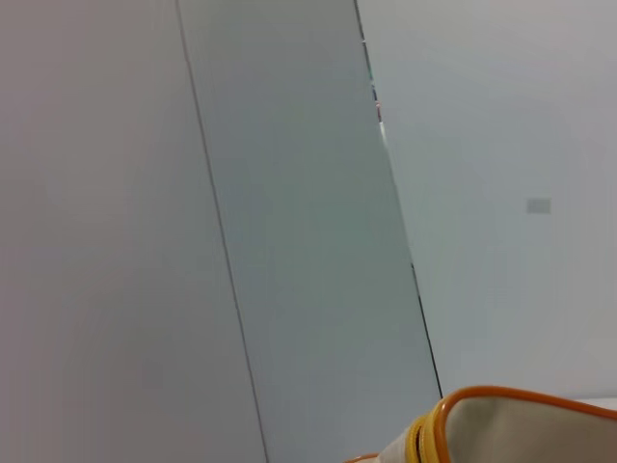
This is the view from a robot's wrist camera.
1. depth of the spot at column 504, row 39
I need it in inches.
33.0
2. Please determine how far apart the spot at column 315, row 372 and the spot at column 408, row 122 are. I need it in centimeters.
44.6
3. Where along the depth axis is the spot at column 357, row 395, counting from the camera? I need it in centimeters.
73.6
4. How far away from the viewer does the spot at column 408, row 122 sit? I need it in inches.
36.6
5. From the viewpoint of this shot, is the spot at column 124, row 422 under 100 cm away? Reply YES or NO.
YES.
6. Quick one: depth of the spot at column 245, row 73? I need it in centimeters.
69.3
